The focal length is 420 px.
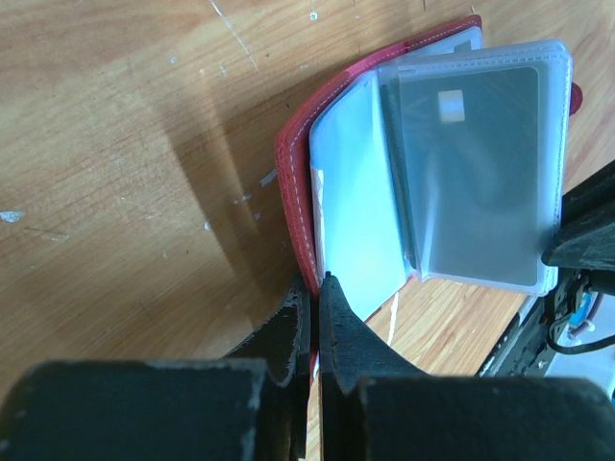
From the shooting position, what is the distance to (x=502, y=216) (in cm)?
15.2

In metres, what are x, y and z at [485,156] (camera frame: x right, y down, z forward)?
(0.062, -0.026, 0.143)

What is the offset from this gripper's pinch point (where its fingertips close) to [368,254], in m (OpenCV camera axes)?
(0.021, -0.010, 0.012)

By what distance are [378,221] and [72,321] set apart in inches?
4.22

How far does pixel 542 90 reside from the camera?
123 millimetres

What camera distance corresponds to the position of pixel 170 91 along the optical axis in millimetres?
109

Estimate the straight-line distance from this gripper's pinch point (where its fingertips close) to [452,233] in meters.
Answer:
0.061

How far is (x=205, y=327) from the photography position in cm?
13.0

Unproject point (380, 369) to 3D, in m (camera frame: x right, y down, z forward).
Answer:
(0.013, 0.024, 0.072)

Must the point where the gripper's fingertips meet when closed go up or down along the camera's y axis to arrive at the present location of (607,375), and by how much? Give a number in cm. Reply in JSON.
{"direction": "down", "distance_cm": 23.6}

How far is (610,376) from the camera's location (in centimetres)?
73.0

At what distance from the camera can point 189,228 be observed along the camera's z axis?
0.395 feet

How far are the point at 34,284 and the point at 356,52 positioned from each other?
0.125m

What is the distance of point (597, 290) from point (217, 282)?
435 mm

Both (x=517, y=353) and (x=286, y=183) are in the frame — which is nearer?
(x=286, y=183)

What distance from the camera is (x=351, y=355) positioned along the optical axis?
79 millimetres

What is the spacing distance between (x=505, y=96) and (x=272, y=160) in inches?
3.04

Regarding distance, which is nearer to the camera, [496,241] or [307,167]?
[307,167]

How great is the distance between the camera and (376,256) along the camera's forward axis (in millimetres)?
166

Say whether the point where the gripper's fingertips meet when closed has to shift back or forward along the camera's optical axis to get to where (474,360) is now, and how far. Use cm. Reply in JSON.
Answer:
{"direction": "forward", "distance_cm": 13.5}

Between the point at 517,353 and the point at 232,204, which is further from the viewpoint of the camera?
the point at 517,353

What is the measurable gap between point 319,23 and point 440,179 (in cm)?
7.0

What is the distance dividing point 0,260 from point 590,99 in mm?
422

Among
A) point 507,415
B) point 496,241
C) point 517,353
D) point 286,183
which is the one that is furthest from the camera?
point 517,353

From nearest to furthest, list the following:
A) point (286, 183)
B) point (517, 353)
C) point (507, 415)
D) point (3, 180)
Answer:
point (507, 415) → point (3, 180) → point (286, 183) → point (517, 353)

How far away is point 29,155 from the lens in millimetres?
91

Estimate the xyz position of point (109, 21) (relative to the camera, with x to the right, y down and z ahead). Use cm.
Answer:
(-4.6, -4.8, 9.7)
